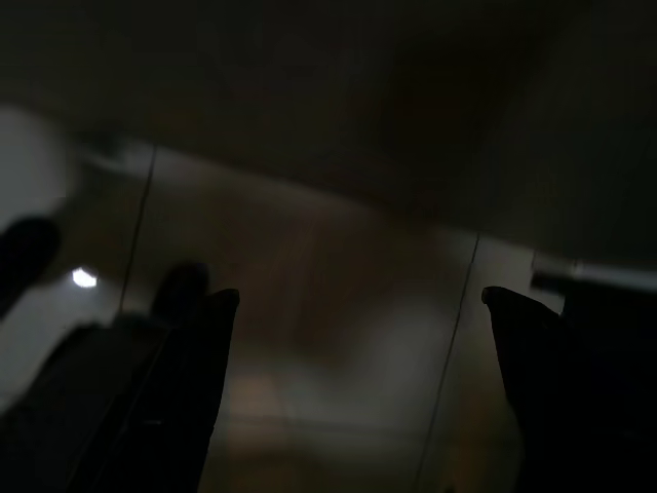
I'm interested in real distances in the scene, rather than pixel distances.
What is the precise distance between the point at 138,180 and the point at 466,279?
58.0 centimetres

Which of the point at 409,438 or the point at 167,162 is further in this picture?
the point at 409,438

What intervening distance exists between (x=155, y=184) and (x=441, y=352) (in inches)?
22.39

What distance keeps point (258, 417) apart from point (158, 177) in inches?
16.42

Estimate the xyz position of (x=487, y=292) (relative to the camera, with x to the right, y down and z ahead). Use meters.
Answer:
(0.044, 0.016, 0.118)

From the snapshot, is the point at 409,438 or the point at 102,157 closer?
the point at 102,157

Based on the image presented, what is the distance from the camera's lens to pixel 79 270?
595mm

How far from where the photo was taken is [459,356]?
0.78 m

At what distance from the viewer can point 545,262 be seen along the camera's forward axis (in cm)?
80.7

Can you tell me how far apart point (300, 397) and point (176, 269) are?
0.30 meters

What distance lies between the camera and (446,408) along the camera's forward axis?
785mm

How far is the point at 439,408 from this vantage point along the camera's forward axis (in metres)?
0.78

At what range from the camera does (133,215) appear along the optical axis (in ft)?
2.00

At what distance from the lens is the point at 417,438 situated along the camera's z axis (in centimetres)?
78.4

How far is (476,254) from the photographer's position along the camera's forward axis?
0.77 meters

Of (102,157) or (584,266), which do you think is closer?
(102,157)

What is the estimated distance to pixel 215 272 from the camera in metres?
0.64

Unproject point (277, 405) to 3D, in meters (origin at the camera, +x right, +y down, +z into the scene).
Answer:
(-0.088, 0.283, 0.699)

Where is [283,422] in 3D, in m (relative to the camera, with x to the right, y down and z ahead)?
(-0.079, 0.317, 0.710)

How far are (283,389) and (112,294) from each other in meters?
0.31

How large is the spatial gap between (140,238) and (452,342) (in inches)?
22.20
